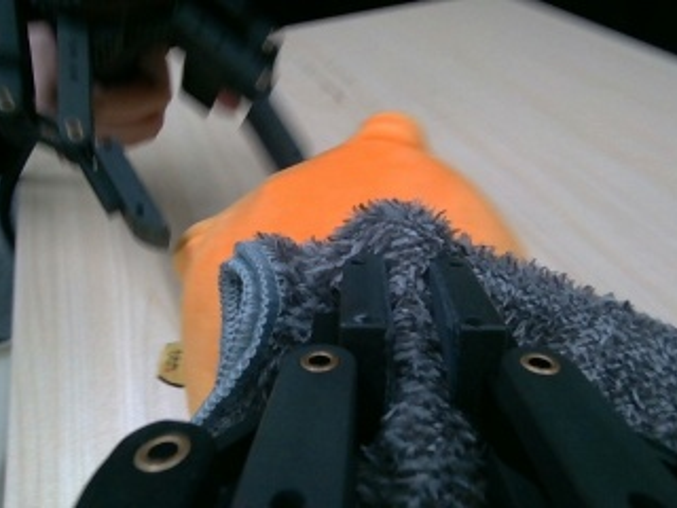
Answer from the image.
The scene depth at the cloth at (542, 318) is 9.4 cm.
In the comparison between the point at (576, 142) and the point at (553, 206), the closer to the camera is the point at (553, 206).
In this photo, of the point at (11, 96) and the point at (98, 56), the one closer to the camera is the point at (11, 96).
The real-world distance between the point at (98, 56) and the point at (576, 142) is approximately 32.6 cm.
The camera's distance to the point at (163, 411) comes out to 20.8 cm.
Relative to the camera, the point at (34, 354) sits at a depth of 23.4 cm.
